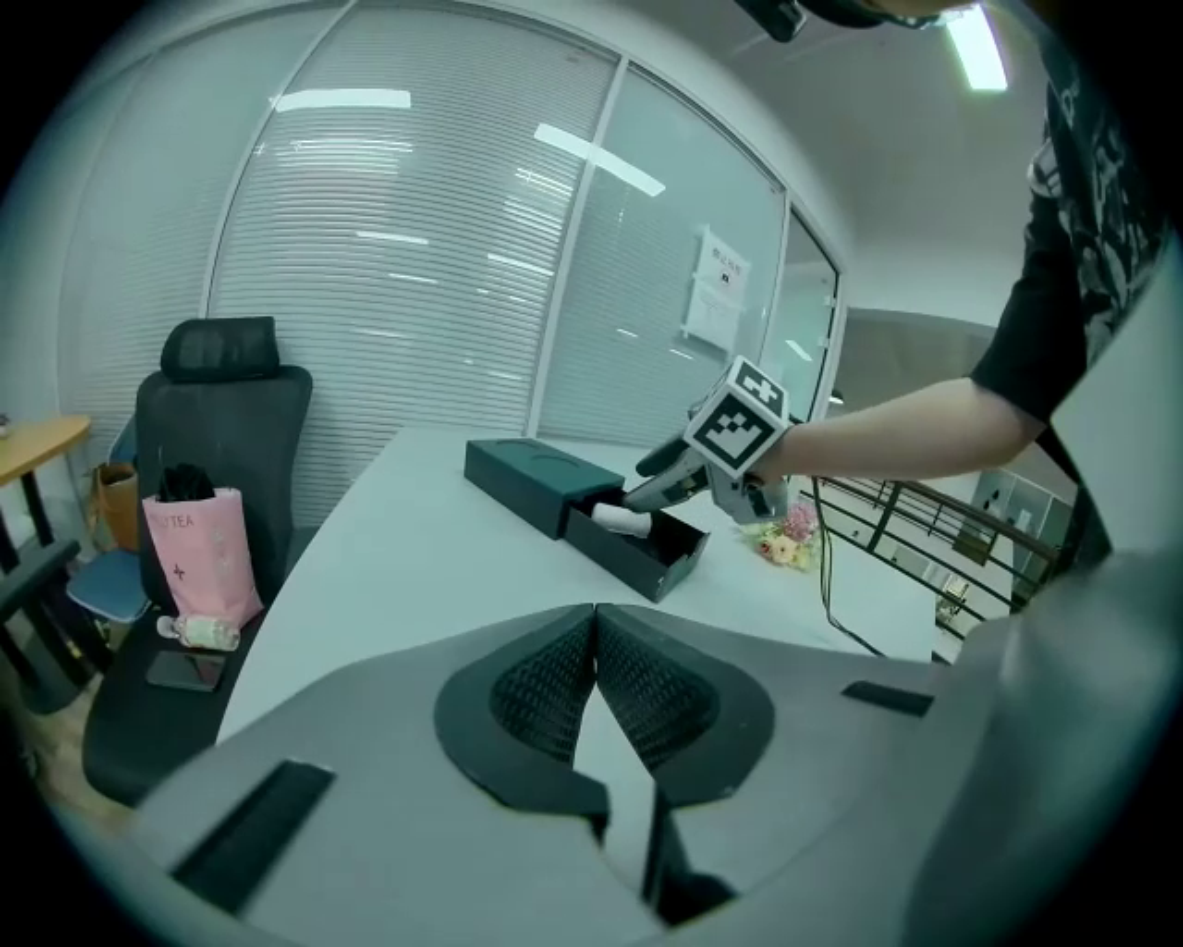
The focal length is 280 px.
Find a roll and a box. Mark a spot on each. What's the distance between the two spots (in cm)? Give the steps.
Roll: pixel (623, 520), depth ≈ 38.9 cm
Box: pixel (527, 470), depth ≈ 38.6 cm
Difference across the image ≈ 15.2 cm
Depth difference = 38.9 - 38.6 = 0.3 cm
Total distance = sqrt(difference across the image^2 + depth difference^2) = sqrt(15.2^2 + 0.3^2) = 15.2 cm
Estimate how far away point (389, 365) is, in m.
0.679
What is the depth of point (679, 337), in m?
1.078
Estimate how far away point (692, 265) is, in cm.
98.3
